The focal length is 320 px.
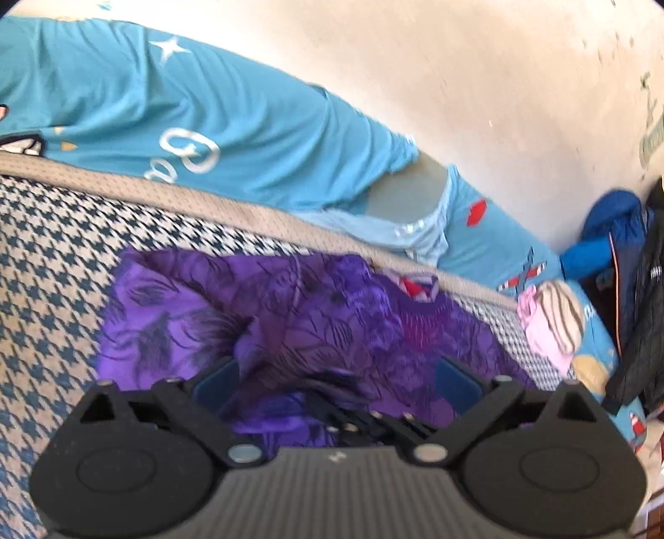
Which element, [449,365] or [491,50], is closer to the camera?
[449,365]

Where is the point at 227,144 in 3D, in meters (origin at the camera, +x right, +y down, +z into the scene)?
(-0.118, -0.143, 0.323)

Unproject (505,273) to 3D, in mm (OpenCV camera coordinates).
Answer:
(405, 6, 655)

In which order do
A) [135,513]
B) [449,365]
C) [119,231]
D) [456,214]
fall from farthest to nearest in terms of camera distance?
[456,214]
[119,231]
[449,365]
[135,513]

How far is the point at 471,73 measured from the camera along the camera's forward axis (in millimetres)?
414

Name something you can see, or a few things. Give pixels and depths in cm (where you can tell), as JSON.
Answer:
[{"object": "purple floral garment", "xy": [312, 316], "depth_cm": 30.3}, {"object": "pale wall", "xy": [498, 81], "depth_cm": 42.7}, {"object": "houndstooth mattress", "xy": [47, 266]}, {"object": "pink striped cloth", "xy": [553, 320], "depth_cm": 62.9}, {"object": "turquoise printed sheet", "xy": [229, 109], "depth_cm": 30.9}]

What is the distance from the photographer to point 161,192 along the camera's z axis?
305 millimetres

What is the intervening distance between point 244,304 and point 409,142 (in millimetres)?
317

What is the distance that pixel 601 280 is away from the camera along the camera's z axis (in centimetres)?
63.7

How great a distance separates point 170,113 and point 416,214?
0.38m

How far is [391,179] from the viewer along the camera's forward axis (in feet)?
1.42

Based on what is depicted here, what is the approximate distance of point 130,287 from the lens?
0.22 m

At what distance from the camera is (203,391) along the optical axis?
9.8cm

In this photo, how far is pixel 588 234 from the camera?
2.445 ft

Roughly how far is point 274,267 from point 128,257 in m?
0.14

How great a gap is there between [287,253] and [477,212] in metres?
0.37

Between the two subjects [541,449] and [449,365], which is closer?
[541,449]

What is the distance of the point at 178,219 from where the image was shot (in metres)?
0.32
